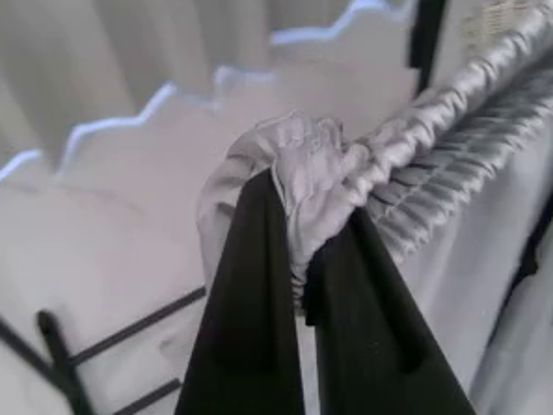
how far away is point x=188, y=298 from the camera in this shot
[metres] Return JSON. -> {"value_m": 1.20}
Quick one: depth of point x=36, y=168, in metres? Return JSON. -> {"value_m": 1.42}
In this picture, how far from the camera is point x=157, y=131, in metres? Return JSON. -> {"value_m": 1.47}
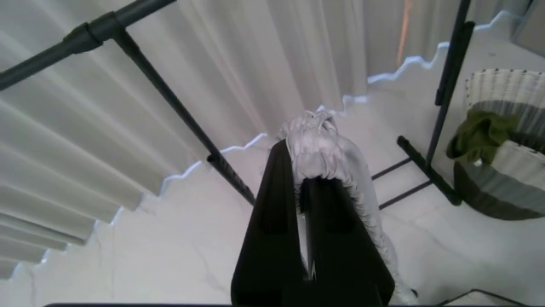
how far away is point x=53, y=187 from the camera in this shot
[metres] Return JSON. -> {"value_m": 1.35}
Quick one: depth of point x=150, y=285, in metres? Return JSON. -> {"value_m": 1.38}
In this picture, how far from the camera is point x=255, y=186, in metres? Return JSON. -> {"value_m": 1.49}
